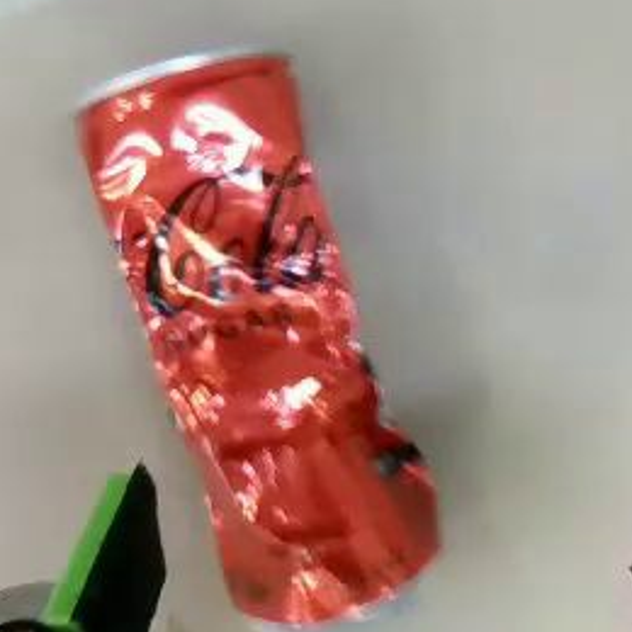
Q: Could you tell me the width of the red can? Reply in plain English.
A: The physical width of the red can comes out to 44 millimeters.
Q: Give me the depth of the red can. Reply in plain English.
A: The z-distance from the camera to the red can is 179 millimeters.
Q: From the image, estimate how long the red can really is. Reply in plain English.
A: In real life, the red can is about 120 millimeters long.
